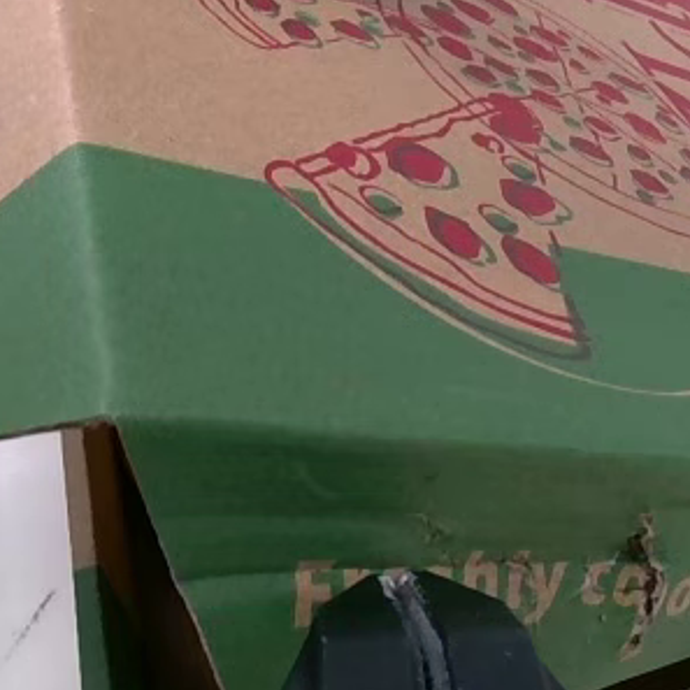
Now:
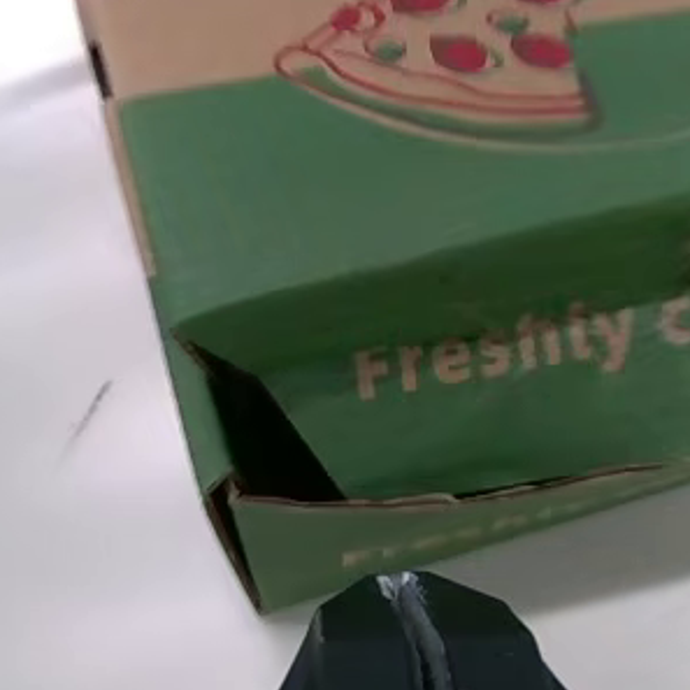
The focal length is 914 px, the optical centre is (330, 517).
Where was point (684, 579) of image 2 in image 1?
out of view
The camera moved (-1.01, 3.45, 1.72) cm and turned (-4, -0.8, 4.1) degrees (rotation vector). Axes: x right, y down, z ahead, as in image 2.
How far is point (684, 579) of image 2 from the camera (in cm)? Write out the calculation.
In image 1: out of view, so can't triangulate
Depth ≈ 17.8 cm
